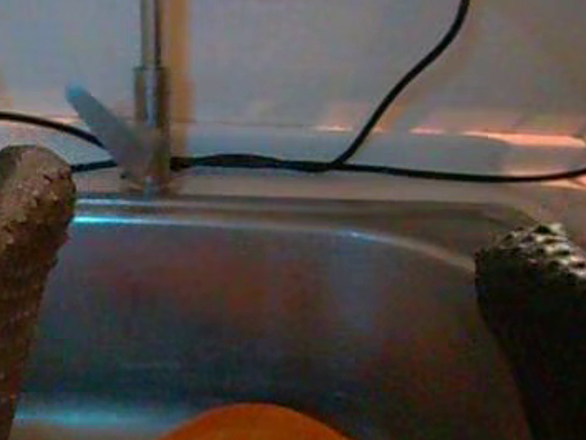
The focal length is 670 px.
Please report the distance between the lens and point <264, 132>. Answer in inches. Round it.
20

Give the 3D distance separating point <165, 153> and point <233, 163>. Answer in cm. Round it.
6

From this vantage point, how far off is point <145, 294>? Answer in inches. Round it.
18

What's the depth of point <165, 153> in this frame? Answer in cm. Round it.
46

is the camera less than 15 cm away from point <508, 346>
yes

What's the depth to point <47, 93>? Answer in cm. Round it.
48

